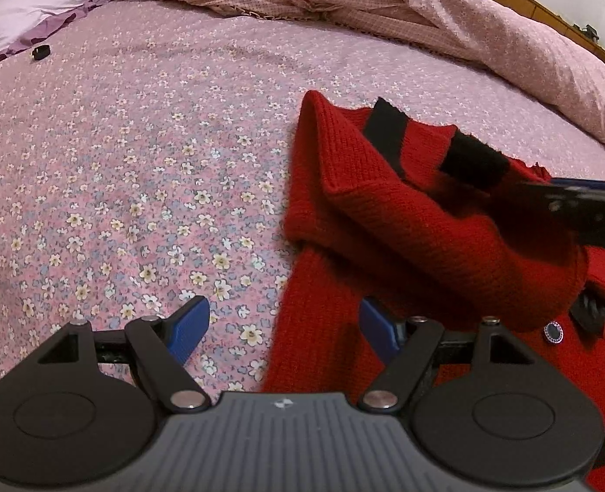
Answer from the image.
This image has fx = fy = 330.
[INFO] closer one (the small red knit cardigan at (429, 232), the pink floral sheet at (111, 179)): the small red knit cardigan
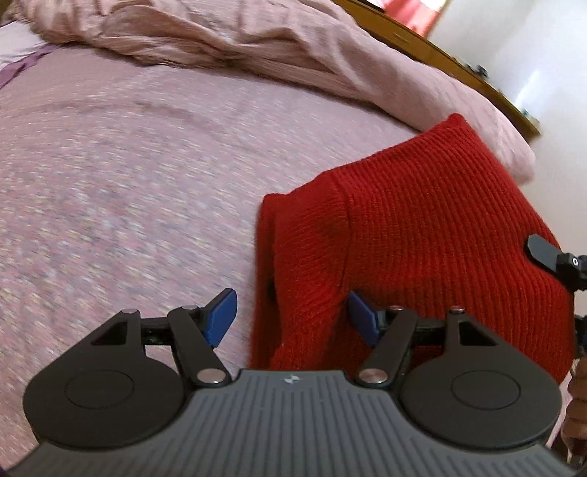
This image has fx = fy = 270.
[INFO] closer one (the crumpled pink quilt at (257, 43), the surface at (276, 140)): the surface at (276, 140)
